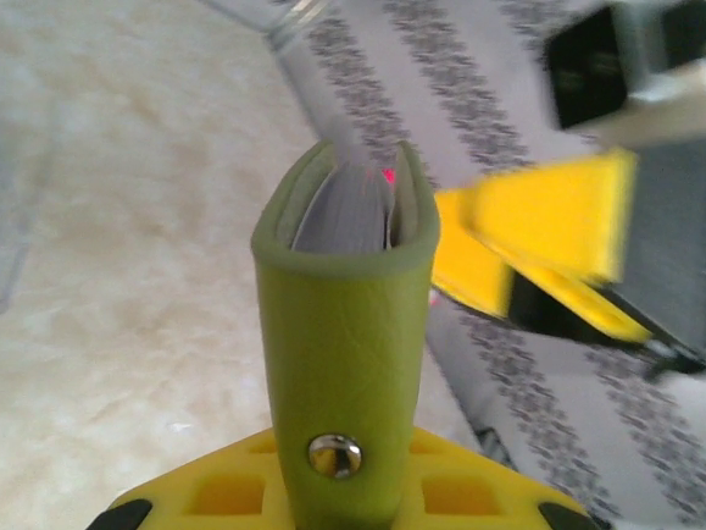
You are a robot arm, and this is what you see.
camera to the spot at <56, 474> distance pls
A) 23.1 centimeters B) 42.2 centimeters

A

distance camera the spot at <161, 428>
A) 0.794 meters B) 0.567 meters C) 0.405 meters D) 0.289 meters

D

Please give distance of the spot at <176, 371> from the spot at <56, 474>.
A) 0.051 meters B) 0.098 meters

B

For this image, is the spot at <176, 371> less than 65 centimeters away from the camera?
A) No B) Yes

B

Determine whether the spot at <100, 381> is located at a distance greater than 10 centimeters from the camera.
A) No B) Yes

B

